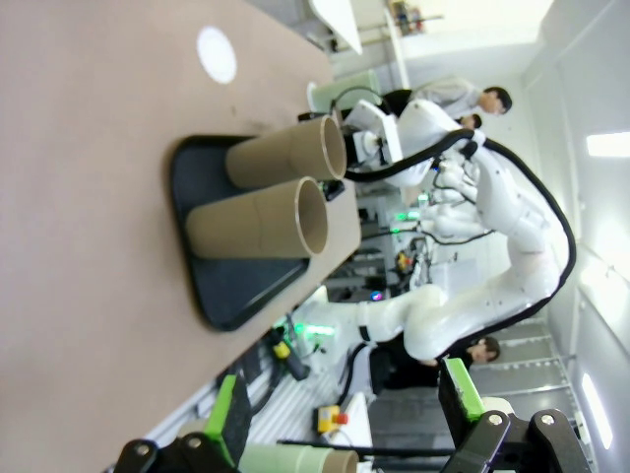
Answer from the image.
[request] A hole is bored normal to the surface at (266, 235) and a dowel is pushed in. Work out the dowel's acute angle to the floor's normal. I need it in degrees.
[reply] 86
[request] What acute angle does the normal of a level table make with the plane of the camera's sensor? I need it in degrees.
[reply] 23
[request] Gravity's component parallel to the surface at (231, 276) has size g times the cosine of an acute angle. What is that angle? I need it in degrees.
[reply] 90
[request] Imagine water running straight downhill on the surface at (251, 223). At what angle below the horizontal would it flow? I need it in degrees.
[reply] 86
